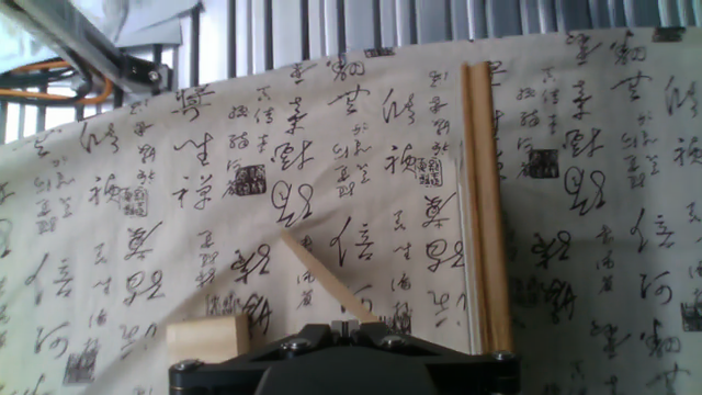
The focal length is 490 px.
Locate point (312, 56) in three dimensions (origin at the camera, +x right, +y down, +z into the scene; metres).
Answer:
(-0.046, -0.147, 0.533)

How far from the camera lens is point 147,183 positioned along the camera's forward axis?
1.646 ft

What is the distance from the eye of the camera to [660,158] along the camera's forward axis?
0.52 m

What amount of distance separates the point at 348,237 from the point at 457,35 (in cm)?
25.0

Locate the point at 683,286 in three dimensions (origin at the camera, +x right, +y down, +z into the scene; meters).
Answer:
(0.330, 0.094, 0.497)

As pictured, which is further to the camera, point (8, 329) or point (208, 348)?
point (8, 329)

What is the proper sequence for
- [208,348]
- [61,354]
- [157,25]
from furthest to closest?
[157,25] > [61,354] > [208,348]

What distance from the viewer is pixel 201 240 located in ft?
1.62

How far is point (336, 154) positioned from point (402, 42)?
0.476 ft

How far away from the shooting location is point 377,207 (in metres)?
0.50

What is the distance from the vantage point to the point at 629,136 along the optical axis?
521mm

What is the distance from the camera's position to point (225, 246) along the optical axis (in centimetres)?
49.3

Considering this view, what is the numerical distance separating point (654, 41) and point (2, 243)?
0.70 metres

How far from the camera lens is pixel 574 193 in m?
0.51

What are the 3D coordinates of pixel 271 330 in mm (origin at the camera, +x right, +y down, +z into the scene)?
(-80, 133, 480)

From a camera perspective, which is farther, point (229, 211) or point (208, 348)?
point (229, 211)

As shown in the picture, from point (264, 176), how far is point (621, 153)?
0.37 meters

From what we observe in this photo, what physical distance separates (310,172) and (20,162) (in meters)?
0.29

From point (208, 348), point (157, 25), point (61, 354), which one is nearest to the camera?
point (208, 348)

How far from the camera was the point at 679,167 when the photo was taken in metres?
0.52

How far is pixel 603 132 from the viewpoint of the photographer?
0.52 m

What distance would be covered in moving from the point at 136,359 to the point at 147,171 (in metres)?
0.18
